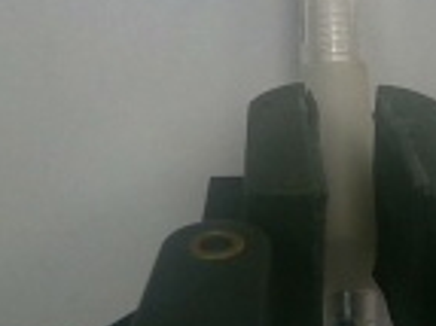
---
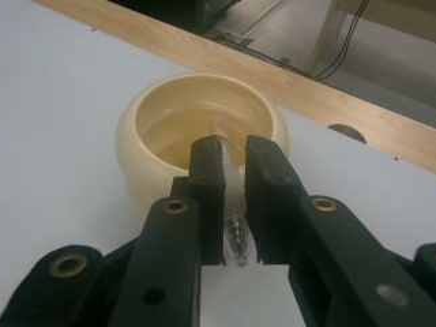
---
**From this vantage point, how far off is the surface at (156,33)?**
approx. 17.2 inches

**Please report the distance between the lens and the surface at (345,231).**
approx. 2.6 inches

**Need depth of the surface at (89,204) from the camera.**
approx. 9.4 inches

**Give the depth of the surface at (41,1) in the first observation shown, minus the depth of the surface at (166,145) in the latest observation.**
-3.6 inches

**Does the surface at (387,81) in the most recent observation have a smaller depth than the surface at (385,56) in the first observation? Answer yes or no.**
no

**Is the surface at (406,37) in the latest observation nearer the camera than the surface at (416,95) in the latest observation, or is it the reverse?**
the surface at (416,95) in the latest observation

